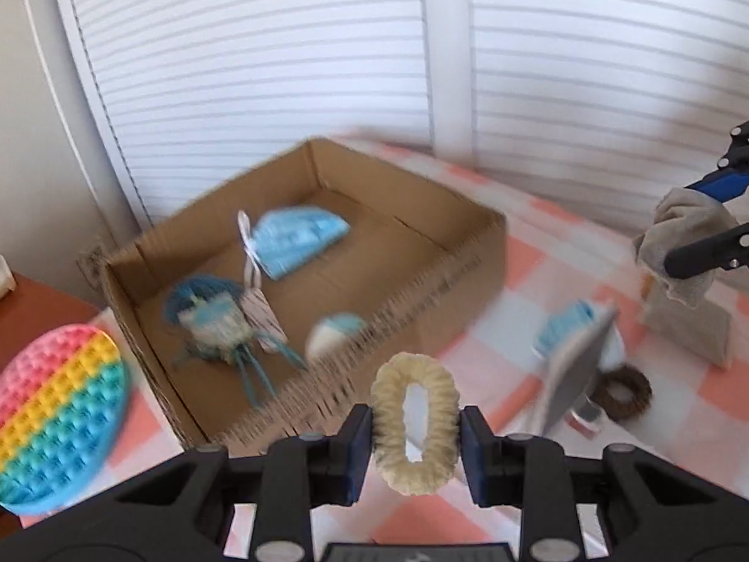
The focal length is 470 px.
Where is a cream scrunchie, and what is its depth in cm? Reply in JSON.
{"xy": [407, 476], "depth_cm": 13.7}
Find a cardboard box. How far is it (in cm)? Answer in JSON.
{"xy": [427, 278], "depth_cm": 28.1}
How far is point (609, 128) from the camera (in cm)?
45.5
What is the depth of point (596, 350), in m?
0.225
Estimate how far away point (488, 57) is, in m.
0.447
